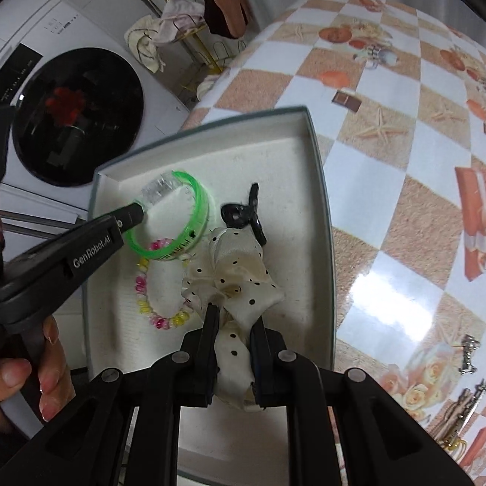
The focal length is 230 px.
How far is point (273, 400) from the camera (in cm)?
6.3
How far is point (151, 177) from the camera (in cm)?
21.1
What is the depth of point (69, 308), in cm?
56.8
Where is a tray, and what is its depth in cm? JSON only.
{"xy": [225, 444], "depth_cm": 14.9}
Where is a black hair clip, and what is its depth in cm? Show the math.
Location: (236, 215)
Edges: (222, 220), (257, 214)
Apparent span = sqrt((257 - 222)^2 + (220 - 214)^2) = 36 px
Real span: about 2.3 cm
Depth = focal length * real span / apparent span = 230 * 2.3 / 36 = 14.7 cm
